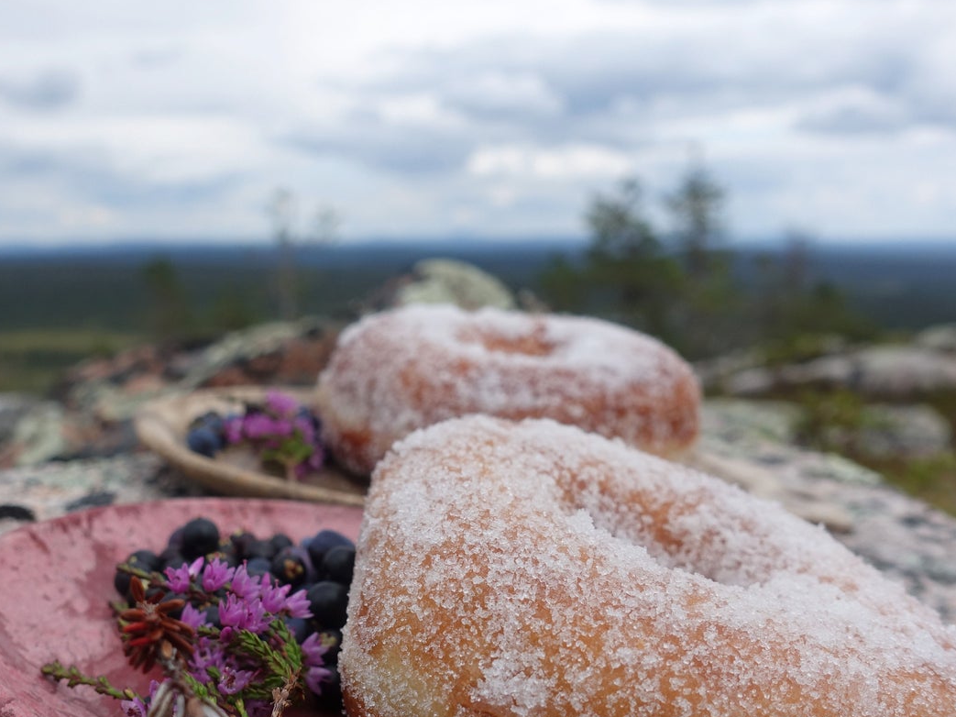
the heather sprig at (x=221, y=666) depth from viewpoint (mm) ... 170
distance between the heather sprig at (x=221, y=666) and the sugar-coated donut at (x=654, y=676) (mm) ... 63
